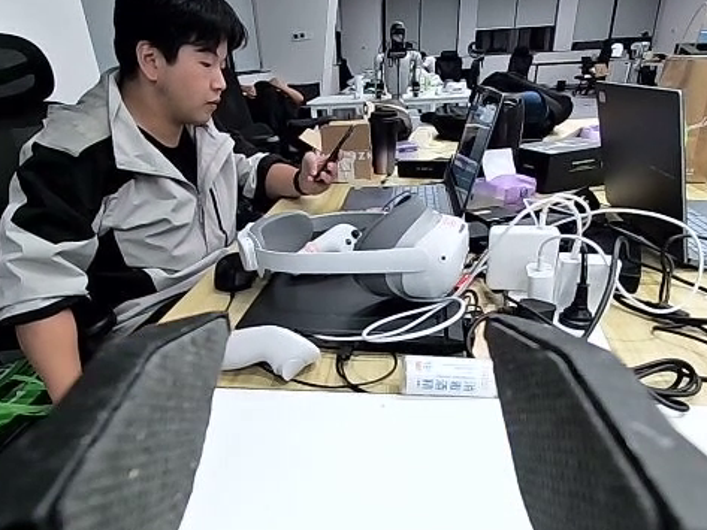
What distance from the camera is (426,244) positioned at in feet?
1.662

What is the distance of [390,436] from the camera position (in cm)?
36.8

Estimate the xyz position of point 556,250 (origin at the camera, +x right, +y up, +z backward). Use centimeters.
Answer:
(23.4, 1.7, -52.3)

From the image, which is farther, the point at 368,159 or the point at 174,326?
the point at 368,159

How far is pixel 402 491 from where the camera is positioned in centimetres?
31.5

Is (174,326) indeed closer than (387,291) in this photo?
Yes

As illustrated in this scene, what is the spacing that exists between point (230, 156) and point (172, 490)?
1080mm

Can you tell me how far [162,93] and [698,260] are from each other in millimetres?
939

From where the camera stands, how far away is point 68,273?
784 mm

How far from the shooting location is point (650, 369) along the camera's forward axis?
16.56 inches

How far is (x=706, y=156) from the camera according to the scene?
43.20 inches

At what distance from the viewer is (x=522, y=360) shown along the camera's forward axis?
81 millimetres

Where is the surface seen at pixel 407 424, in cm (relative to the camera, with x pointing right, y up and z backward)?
(4.7, -13.9, -38.1)

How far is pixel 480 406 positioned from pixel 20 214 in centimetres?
78.8

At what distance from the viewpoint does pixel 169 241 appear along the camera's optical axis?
35.96 inches

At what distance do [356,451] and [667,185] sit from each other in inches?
23.90

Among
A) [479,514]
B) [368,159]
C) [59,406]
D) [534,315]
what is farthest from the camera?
[368,159]

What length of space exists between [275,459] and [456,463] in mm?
144

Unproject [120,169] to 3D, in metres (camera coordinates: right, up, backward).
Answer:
(-0.412, 0.166, -0.831)

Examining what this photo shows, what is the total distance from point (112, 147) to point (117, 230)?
0.147m

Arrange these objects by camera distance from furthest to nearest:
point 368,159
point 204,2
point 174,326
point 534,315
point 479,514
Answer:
point 368,159 > point 204,2 > point 534,315 > point 479,514 > point 174,326

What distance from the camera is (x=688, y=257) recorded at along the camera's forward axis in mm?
660

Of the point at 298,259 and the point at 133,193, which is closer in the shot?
the point at 298,259
